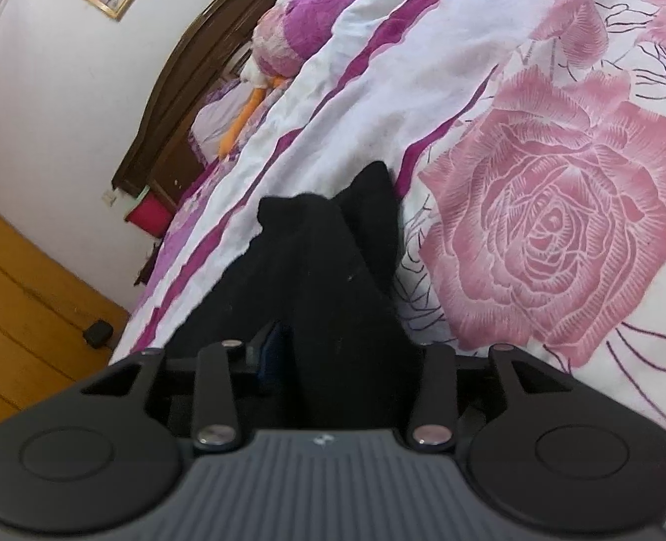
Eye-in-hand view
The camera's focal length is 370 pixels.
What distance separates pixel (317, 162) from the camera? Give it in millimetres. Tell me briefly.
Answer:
Roughly 280 mm.
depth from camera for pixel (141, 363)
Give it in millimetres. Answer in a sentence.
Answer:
It's about 80 mm away.
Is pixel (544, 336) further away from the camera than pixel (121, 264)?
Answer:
No
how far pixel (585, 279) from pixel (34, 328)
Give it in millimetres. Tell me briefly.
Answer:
Roughly 2669 mm in a straight line.
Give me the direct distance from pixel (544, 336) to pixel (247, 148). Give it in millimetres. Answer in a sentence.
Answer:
I get 641 mm.
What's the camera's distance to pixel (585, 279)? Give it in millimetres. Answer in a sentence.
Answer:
The depth is 84 mm.
